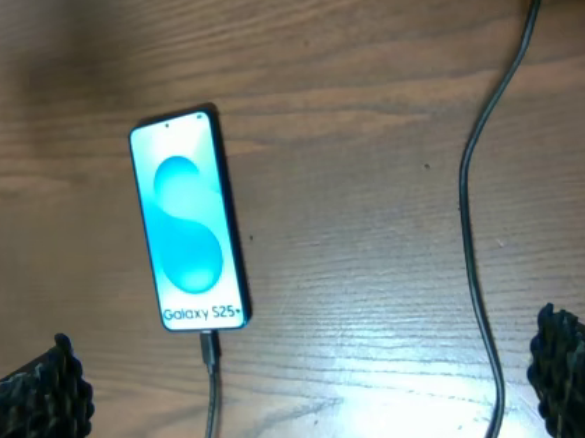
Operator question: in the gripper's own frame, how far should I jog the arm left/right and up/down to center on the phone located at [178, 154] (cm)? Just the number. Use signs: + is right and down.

[-8.5, 2.9]

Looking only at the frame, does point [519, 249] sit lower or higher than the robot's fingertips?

higher

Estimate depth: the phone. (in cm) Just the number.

32.6

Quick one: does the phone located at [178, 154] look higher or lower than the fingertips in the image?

higher

